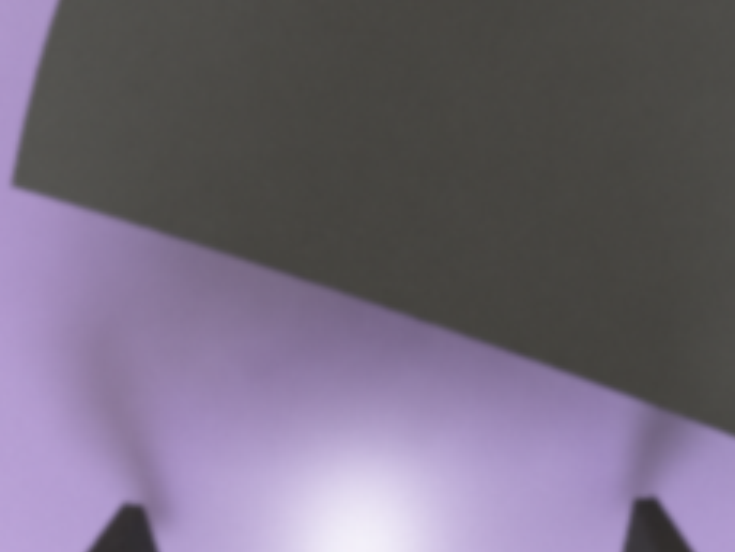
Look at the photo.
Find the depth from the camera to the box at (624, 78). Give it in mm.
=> ~79 millimeters.
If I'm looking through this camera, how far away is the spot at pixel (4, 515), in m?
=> ~0.14 meters.
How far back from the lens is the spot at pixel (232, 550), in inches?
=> ~5 inches.
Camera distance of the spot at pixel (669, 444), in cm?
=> ~12 centimeters.
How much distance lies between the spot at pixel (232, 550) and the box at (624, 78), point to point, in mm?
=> ~131 millimeters.
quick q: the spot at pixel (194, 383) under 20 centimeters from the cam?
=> Yes.
